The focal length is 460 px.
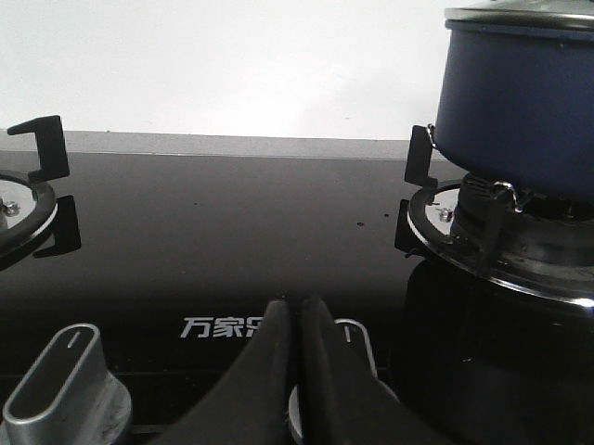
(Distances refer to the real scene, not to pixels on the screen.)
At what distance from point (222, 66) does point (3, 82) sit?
0.238 metres

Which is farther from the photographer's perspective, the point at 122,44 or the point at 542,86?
the point at 122,44

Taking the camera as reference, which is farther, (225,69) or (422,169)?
(225,69)

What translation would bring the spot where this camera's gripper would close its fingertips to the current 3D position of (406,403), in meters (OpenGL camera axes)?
(0.046, -0.051, -0.078)

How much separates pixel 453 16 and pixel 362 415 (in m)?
0.261

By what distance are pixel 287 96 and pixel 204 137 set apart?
10.8 cm

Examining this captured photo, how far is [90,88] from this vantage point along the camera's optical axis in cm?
51.4

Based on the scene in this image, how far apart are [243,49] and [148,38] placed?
102mm

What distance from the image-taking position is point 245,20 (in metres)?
0.499

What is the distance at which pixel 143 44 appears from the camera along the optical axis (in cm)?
50.0

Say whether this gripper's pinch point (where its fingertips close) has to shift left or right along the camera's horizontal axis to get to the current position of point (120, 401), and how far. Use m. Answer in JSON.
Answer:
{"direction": "left", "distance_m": 0.063}

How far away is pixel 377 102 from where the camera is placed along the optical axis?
547mm

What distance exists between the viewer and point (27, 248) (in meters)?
0.292

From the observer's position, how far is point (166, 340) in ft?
0.721

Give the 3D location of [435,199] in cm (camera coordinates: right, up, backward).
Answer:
(10.8, 0.3, -35.8)

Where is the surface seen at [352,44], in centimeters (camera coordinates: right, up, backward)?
(6.2, 18.0, -51.7)

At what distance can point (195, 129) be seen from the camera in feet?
1.783

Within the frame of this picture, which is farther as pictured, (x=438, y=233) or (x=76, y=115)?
(x=76, y=115)

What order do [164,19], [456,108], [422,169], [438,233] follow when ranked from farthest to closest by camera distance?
[164,19]
[422,169]
[438,233]
[456,108]

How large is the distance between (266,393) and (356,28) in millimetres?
498

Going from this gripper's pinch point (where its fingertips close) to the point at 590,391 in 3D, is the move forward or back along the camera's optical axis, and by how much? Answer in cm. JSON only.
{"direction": "forward", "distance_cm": 8.9}

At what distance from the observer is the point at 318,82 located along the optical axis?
1.745ft

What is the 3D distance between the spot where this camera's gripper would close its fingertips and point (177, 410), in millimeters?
96

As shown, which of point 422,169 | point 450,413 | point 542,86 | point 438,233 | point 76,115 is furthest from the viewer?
point 76,115

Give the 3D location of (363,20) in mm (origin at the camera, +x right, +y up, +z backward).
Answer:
(73, 203, -509)

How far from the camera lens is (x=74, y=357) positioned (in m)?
0.155

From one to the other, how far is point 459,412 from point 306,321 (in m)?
0.128
